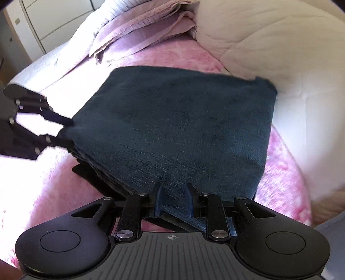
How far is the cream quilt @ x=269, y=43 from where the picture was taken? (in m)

The camera is 0.215 metres from the cream quilt @ x=269, y=43.

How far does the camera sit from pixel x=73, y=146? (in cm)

Looks like 20.4 centimetres.

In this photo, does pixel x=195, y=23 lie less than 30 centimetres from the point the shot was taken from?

No

